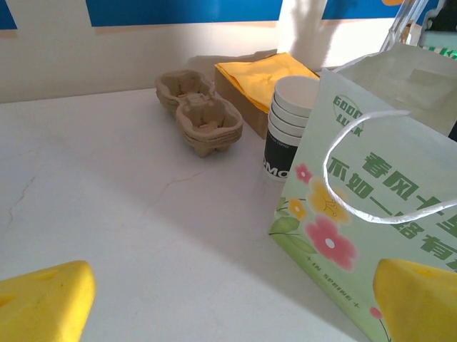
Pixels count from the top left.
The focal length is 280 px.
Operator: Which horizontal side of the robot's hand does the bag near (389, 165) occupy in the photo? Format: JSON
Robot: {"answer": "right"}
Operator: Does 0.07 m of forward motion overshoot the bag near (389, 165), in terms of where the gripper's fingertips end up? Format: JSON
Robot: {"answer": false}
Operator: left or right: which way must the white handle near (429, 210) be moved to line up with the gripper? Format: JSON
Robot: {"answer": "left"}
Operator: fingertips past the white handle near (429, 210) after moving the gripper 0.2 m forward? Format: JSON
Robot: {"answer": true}
